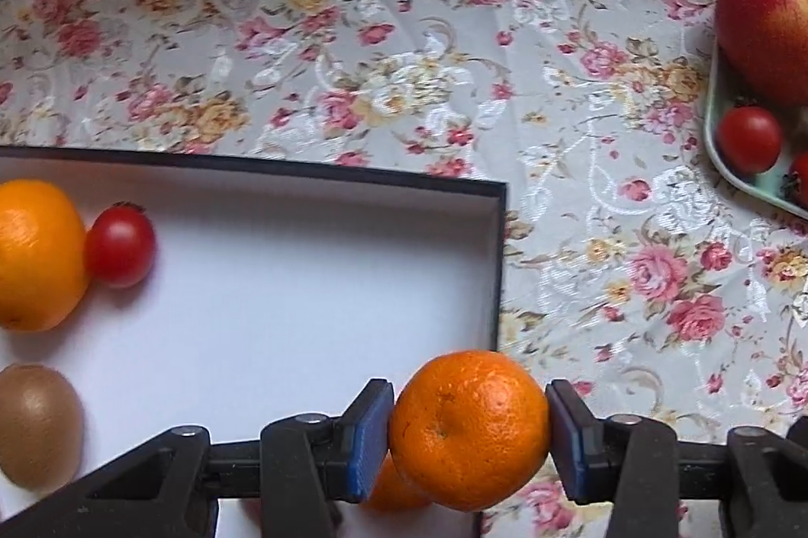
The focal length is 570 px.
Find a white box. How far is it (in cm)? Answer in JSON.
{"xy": [285, 298], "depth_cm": 23.7}
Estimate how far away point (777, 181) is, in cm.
27.2
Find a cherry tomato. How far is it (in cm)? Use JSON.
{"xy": [119, 246], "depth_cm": 21.0}
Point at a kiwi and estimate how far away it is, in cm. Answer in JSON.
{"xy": [33, 425], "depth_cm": 17.6}
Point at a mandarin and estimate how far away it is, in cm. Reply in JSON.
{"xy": [468, 427], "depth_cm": 12.7}
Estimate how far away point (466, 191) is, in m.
0.22
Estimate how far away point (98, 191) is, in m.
0.23
